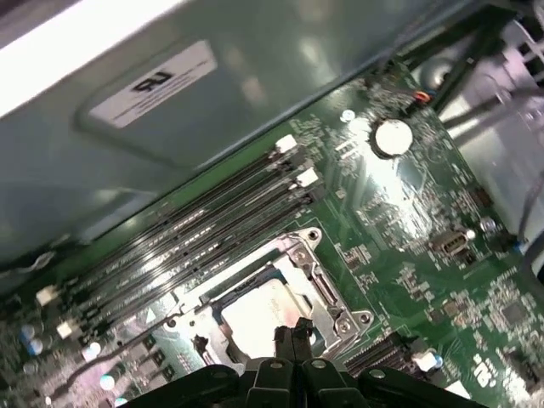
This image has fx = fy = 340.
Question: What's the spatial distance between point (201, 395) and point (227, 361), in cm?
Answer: 10.0 cm

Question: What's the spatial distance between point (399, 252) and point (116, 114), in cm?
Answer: 16.4 cm

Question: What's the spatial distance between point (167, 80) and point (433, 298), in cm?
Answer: 18.3 cm

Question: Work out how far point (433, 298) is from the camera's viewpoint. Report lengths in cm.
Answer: 19.3 cm

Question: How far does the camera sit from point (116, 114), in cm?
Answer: 8.1 cm

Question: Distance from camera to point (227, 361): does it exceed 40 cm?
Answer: no

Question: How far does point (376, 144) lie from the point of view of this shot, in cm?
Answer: 18.8 cm

